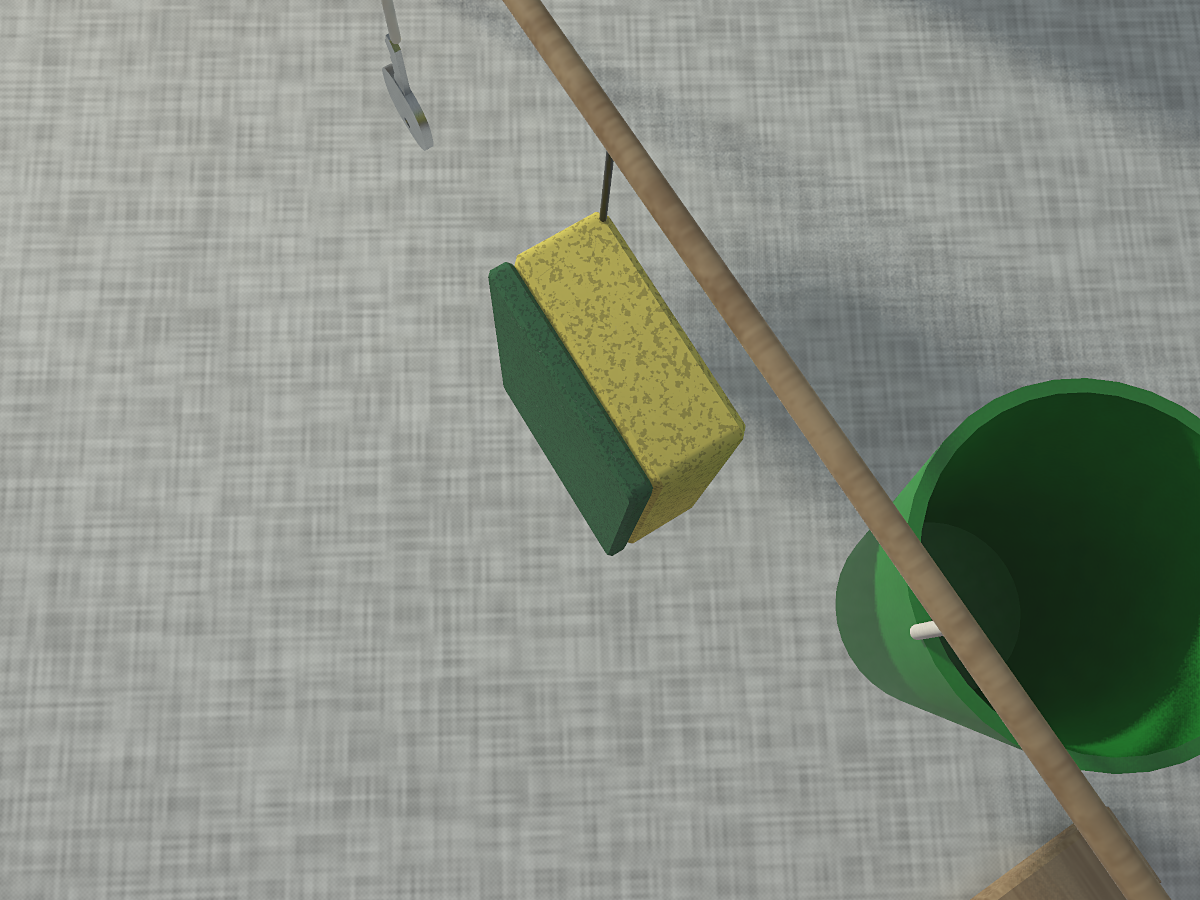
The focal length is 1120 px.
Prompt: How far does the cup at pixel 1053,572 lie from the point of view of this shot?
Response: 11.7 inches

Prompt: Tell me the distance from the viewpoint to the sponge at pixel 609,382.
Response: 9.6 inches

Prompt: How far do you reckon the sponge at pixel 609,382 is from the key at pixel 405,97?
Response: 6.9 inches

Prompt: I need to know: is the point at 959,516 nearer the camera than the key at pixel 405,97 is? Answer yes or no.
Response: yes

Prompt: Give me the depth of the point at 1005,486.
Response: 11.2 inches

